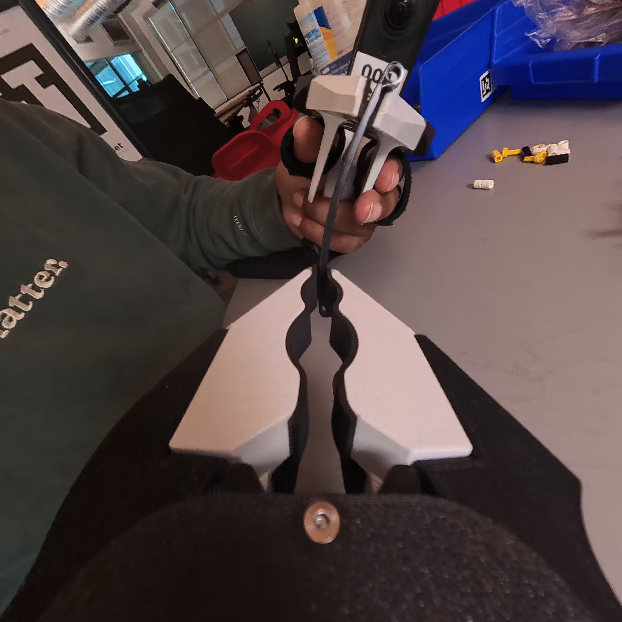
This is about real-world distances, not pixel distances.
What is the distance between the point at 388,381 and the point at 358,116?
9.6cm

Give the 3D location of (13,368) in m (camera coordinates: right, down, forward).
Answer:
(-0.169, 0.033, 0.188)

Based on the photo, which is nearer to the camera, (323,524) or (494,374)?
(323,524)

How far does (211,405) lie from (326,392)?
6.13 inches

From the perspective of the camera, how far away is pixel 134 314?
0.862ft

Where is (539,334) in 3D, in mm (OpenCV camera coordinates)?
(131, 13, 176)

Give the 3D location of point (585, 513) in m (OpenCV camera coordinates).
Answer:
(0.107, 0.079, 0.121)

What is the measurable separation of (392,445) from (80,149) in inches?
15.17

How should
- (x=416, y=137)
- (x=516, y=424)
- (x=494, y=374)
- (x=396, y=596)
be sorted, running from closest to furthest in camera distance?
(x=396, y=596) → (x=516, y=424) → (x=416, y=137) → (x=494, y=374)

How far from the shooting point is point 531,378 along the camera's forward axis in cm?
16.2

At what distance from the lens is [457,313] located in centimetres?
21.2

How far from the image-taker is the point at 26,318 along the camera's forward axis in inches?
7.95

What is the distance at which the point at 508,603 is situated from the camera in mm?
42

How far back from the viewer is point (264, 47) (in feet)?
14.330

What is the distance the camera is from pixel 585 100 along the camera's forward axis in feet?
1.031

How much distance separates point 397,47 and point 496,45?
26.6 cm

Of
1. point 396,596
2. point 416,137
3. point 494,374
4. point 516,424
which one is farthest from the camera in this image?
point 494,374

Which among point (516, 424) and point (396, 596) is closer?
point (396, 596)

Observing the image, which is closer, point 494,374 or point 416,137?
point 416,137

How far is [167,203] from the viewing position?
356 millimetres

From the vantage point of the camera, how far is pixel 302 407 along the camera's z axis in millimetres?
74

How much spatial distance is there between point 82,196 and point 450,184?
1.152 feet

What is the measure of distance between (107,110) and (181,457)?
796 mm
